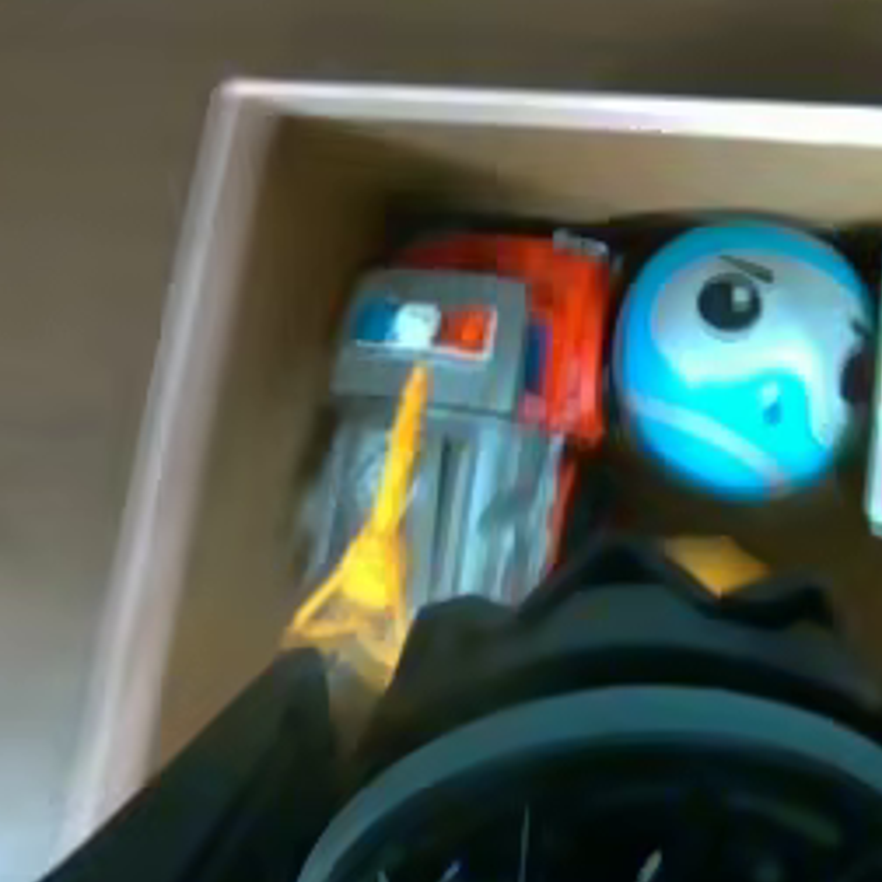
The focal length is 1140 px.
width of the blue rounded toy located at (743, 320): 4.7 centimeters.
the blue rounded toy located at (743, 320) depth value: 22.9 centimeters.
